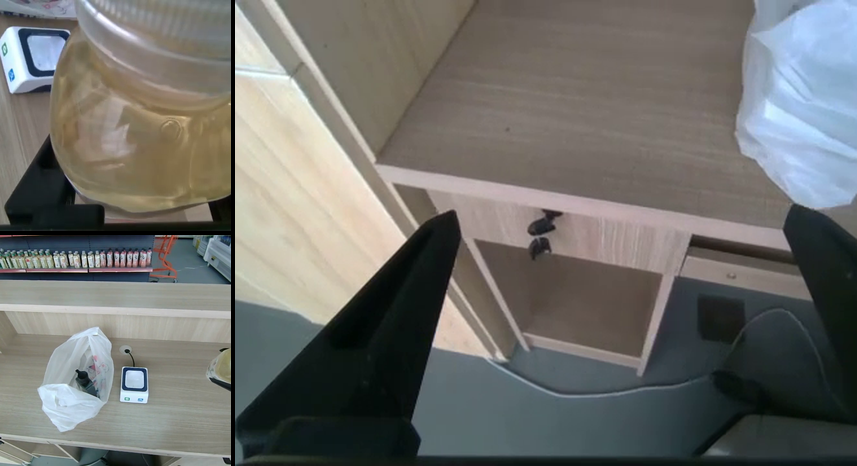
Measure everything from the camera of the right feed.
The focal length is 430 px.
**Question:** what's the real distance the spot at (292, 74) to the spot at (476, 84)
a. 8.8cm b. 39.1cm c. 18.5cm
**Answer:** c.

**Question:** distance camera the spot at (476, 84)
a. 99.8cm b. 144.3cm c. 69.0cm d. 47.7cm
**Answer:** d.

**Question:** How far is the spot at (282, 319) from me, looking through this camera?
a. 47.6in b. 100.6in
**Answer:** a.

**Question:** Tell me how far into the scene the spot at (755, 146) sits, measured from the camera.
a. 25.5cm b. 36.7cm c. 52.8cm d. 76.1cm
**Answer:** b.

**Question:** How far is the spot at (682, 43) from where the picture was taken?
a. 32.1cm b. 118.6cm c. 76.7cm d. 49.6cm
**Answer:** d.

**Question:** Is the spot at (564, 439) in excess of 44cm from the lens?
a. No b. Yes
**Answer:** b.

